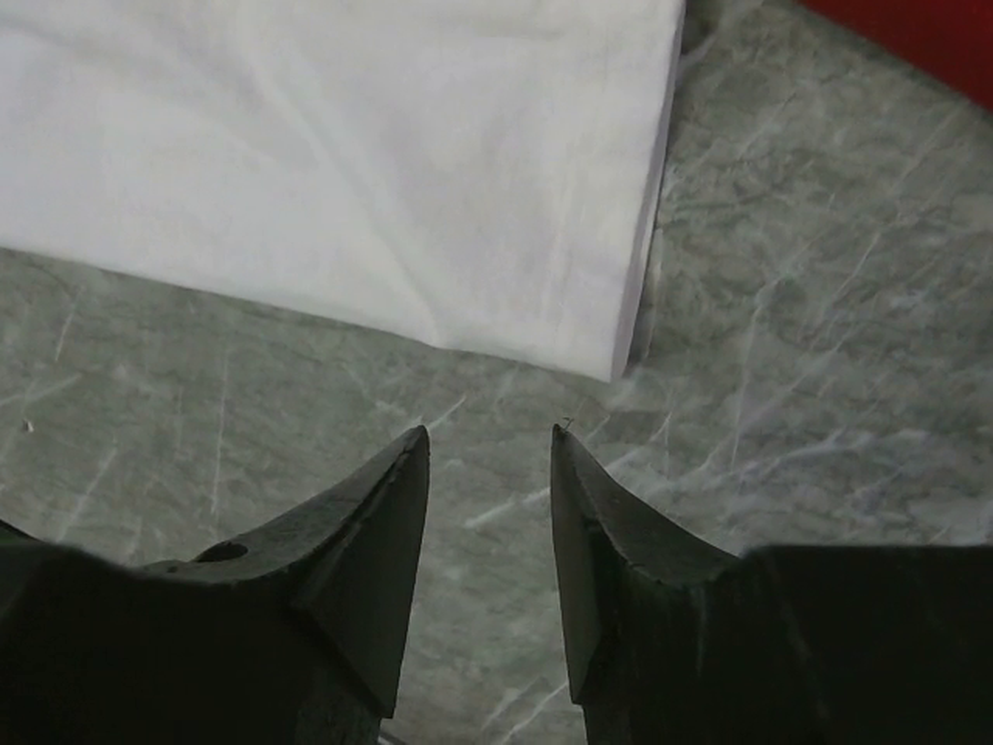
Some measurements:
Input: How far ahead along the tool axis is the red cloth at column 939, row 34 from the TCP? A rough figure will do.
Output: approx. 0.07 meters
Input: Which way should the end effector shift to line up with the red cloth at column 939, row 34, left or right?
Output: right
